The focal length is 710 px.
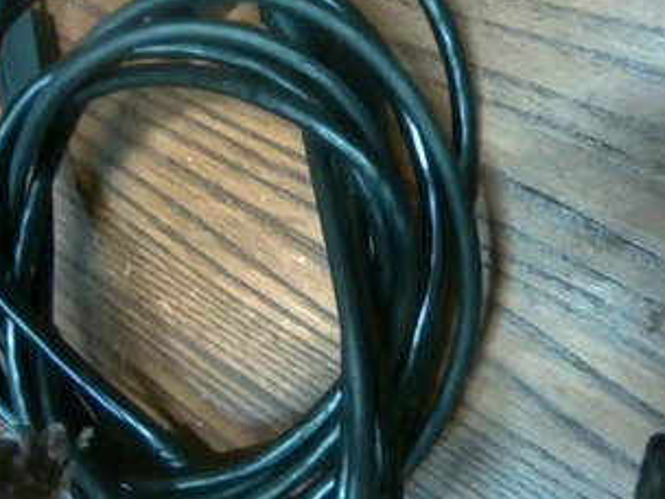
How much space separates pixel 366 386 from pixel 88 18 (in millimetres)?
117

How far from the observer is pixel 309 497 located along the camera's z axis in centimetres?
13.6

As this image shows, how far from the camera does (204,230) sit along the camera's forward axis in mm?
163

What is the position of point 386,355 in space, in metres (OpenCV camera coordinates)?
(0.009, 0.018, 0.124)

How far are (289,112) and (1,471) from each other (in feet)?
0.23

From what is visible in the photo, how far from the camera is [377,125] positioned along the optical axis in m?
0.12

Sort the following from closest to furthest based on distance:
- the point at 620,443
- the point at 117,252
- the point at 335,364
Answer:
1. the point at 620,443
2. the point at 335,364
3. the point at 117,252

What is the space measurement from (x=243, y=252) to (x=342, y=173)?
40mm

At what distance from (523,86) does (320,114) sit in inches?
1.48

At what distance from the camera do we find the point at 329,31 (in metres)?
0.12

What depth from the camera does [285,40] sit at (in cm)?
12.4

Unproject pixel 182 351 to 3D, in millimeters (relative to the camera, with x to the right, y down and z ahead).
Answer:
(-35, 23, 168)

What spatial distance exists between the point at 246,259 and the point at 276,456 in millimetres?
42

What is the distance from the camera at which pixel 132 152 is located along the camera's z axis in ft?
0.56

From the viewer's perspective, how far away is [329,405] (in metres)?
0.13

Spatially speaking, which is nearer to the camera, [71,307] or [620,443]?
[620,443]

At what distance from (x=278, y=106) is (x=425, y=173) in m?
0.03

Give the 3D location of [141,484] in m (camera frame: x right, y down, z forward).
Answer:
(-0.039, 0.048, 0.150)

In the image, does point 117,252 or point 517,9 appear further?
point 117,252

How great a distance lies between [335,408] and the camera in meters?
0.13

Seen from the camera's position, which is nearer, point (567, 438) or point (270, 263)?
point (567, 438)

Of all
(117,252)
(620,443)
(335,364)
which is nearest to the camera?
(620,443)

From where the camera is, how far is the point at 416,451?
0.431 feet
